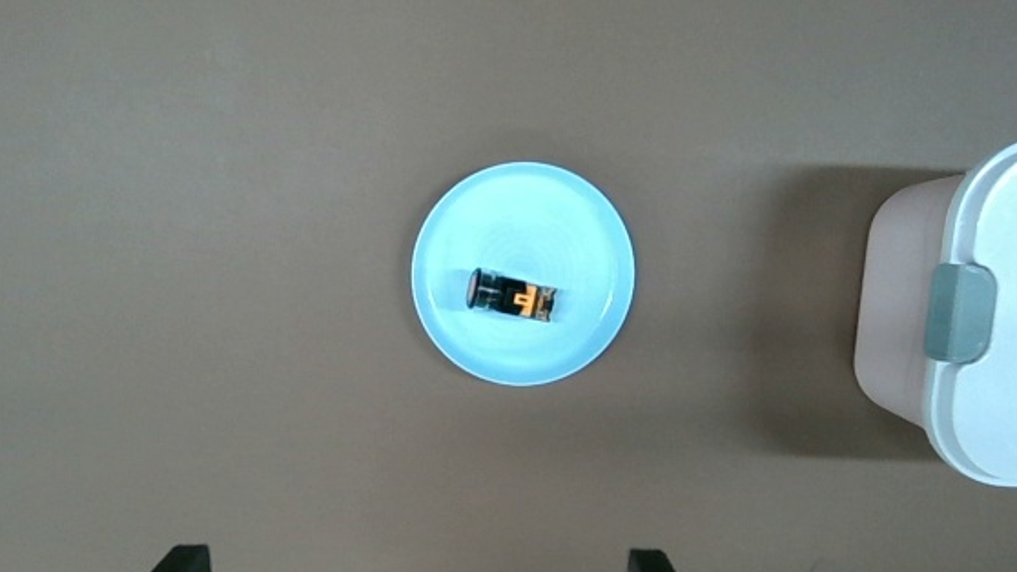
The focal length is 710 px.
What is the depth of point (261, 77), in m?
0.581
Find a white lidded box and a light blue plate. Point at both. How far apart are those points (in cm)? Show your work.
White lidded box: at (986, 407), depth: about 47.3 cm
Light blue plate: at (487, 230), depth: about 59.7 cm
Offset across the image: about 36.0 cm
Depth offset = 59.7 - 47.3 = 12.4 cm
Total distance = sqrt(offset across the image^2 + depth offset^2) = sqrt(36.0^2 + 12.4^2) = 38.1 cm
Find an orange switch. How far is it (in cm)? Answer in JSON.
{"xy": [516, 296], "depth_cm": 56.7}
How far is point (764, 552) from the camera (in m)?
0.646
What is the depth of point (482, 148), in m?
0.595
